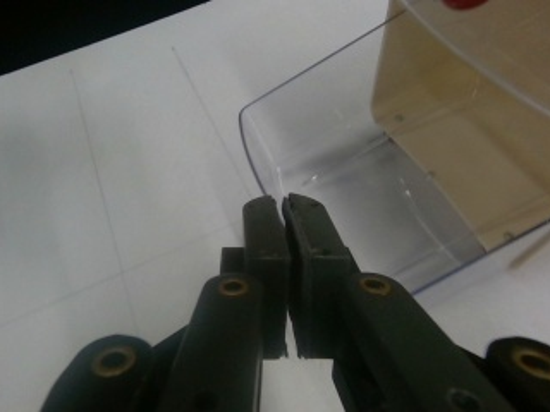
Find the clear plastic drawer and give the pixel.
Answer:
(365, 184)

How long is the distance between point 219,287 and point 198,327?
12 millimetres

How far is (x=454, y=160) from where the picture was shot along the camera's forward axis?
222mm

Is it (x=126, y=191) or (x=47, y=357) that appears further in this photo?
(x=126, y=191)

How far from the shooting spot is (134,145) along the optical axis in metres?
0.274

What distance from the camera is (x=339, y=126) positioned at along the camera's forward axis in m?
0.254

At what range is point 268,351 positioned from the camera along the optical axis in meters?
0.080

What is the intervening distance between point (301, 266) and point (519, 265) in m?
0.179

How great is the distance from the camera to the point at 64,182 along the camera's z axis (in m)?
0.261

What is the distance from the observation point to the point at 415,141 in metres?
0.231

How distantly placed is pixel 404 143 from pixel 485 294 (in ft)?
0.308

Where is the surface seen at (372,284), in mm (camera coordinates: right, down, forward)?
(19, 15, 75)

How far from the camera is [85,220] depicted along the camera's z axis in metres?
0.243

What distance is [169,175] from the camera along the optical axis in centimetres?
25.7

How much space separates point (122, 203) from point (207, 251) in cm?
7.3

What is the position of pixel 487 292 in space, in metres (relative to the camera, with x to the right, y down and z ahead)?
(0.109, 0.045, 0.200)

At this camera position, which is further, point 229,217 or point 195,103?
point 195,103

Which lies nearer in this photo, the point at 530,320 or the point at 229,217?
the point at 530,320
